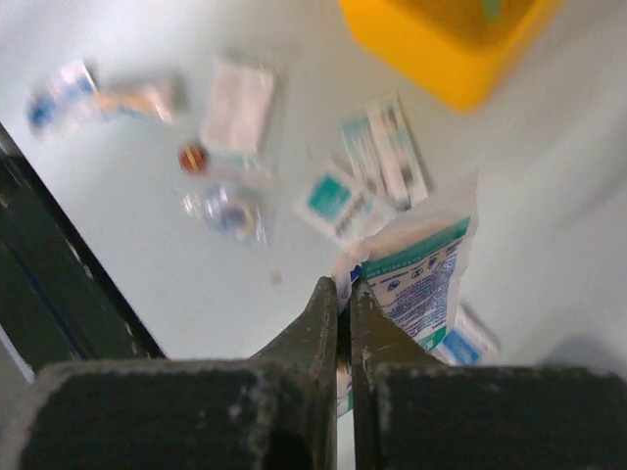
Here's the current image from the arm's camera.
> Depth check: which is nearer the camera, the spot at (123,86) or the spot at (321,359)?
The spot at (321,359)
> Of the spot at (533,254) and the spot at (214,280), which sits deeper in the scene?
The spot at (214,280)
> What depth would a depth sensor at the camera report for the spot at (124,40)?
46.9 cm
> Give the depth of the spot at (248,302) relative to the camera.
41.5 cm
